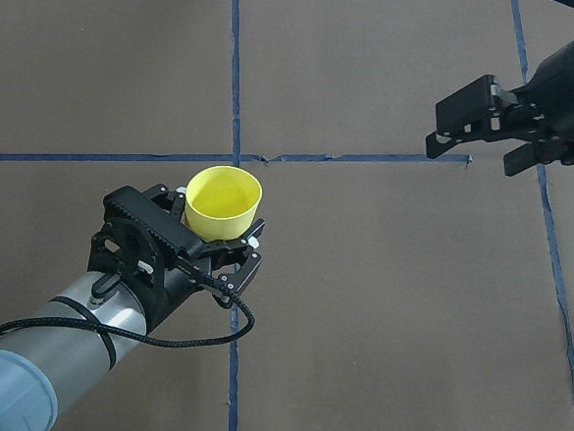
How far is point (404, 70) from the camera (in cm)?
94.5
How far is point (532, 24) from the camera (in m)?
0.978
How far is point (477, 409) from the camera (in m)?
0.789
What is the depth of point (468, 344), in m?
0.816
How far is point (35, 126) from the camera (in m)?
0.912
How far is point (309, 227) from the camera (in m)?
0.863
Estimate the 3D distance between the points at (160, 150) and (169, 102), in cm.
7.5
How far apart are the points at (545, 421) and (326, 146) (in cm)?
42.3
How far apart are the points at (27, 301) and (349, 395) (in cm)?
39.8
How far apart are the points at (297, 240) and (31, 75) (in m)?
0.431
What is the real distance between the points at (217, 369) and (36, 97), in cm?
44.5
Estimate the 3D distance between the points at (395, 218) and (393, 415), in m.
0.243
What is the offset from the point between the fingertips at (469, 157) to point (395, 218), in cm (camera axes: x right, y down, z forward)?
-2.2, 5.0, 22.4
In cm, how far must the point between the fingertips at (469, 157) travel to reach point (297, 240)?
27.1
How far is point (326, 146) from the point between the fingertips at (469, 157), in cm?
28.3
